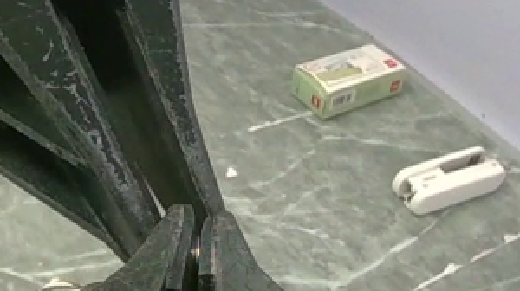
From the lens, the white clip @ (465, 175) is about 24 inches away.
